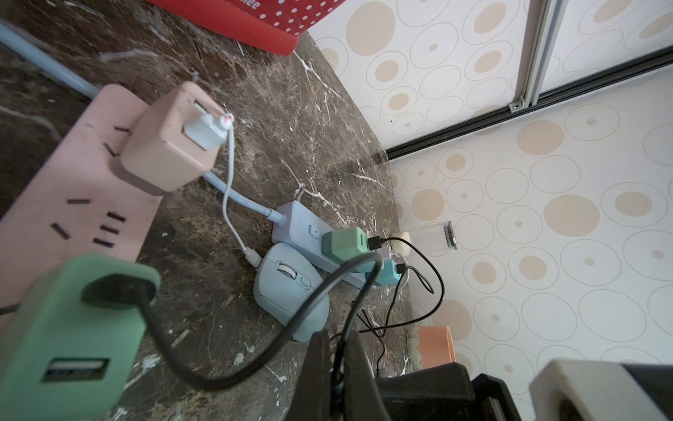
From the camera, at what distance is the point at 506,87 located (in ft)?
2.17

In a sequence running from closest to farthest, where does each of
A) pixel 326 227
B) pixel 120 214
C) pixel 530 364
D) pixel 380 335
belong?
pixel 120 214
pixel 326 227
pixel 380 335
pixel 530 364

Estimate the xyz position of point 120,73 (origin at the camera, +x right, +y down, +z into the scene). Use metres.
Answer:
(-0.140, -0.084, 0.154)

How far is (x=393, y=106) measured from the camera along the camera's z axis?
70.0 cm

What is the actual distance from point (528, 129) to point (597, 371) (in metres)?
0.85

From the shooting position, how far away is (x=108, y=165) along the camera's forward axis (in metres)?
0.12

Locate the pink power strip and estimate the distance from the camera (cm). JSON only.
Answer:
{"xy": [54, 174], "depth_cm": 10.1}

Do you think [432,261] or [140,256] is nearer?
[140,256]

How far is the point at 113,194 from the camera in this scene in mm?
116

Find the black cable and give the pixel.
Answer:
(265, 356)

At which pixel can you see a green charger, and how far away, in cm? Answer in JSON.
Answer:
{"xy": [73, 328], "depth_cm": 6.4}

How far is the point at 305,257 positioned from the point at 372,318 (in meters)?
0.25

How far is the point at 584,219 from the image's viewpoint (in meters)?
0.60

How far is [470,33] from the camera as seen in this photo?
1.715 feet

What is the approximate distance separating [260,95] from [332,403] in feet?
0.95

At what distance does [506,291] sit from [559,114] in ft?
1.64

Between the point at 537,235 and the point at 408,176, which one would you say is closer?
the point at 537,235

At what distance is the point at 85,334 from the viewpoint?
0.07 m

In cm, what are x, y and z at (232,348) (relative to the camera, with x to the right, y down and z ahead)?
(-7.7, 9.9, 18.0)

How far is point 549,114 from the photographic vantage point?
689 mm
